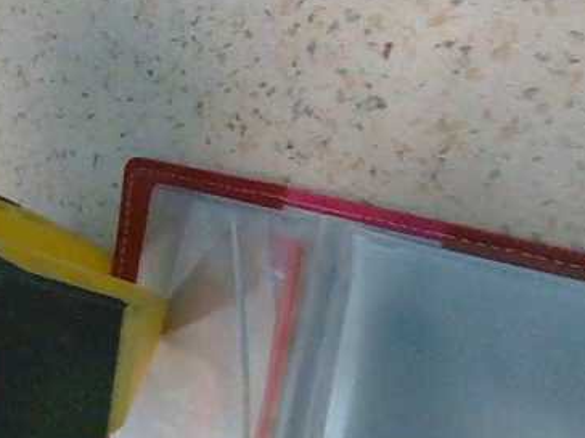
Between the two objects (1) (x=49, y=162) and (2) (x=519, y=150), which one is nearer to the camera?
(2) (x=519, y=150)

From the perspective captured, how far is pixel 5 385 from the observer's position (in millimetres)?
121

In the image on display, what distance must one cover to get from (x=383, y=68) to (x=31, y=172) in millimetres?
139

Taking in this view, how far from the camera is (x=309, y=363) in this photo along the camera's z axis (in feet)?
0.50

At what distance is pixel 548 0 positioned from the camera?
12.9 centimetres

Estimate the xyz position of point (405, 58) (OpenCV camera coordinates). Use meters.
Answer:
(0.025, -0.035, 0.145)

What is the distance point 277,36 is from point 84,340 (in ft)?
0.29

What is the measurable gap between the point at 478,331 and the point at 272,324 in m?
0.05

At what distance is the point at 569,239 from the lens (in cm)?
12.6

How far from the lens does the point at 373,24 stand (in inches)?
5.88

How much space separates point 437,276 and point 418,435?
0.03 meters

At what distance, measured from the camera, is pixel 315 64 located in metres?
0.16

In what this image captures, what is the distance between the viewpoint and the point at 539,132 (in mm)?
130

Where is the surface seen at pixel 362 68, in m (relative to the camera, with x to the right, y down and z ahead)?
(0.016, -0.035, 0.151)

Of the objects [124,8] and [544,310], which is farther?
[124,8]

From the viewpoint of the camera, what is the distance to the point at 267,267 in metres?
0.16

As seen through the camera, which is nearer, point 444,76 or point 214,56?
point 444,76

